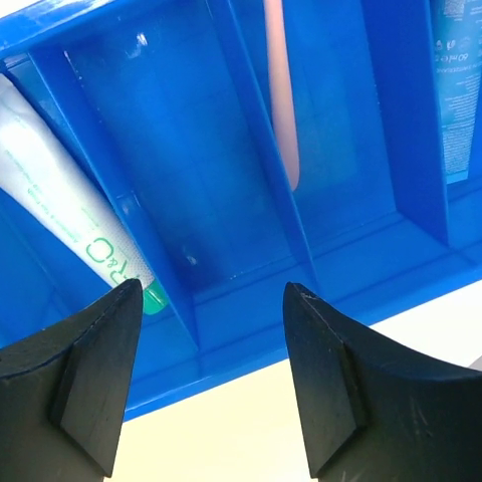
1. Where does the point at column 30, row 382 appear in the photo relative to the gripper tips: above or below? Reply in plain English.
The point at column 30, row 382 appears below the gripper tips in the photo.
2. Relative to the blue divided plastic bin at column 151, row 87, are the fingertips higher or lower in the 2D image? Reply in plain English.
The fingertips are lower in the 2D image.
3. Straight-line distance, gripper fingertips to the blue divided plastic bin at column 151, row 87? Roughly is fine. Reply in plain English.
The blue divided plastic bin is 13cm away.
